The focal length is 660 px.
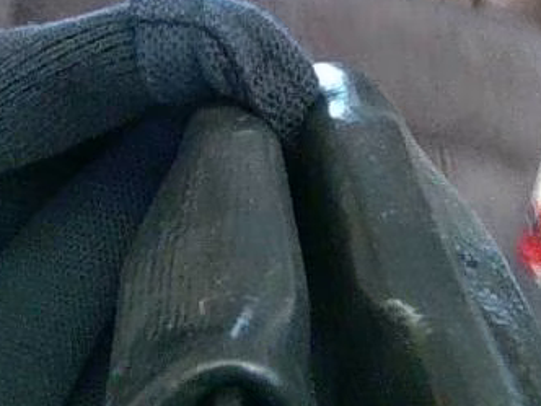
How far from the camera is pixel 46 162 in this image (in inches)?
3.43

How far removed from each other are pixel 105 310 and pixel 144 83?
0.096 feet

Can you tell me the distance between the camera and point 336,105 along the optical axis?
85 millimetres

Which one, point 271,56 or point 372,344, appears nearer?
point 372,344

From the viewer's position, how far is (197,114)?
0.083m

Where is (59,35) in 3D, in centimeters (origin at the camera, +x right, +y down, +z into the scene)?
(-2.8, -2.2, 8.3)

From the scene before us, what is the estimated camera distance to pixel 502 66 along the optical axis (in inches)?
37.62

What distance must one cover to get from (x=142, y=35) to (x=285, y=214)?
3.3 cm

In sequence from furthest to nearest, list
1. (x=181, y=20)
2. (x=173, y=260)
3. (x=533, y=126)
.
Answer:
(x=533, y=126) → (x=181, y=20) → (x=173, y=260)

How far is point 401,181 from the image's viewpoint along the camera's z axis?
70 millimetres

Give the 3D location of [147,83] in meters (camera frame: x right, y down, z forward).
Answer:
(-0.016, -0.015, 0.082)

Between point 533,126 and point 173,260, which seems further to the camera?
point 533,126

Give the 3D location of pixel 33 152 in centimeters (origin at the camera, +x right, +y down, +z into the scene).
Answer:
(-3.1, -0.6, 8.2)

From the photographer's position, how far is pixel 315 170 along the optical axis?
0.075 metres

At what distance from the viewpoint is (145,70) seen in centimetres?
8.2

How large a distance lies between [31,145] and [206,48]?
0.026m

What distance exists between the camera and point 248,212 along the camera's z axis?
62 millimetres

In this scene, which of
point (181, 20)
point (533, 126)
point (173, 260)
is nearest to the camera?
point (173, 260)

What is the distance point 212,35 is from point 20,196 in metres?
0.035

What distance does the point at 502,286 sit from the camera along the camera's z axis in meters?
0.068

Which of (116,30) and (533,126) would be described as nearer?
(116,30)

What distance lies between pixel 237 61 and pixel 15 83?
0.093ft

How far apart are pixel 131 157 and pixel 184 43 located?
1.7 centimetres
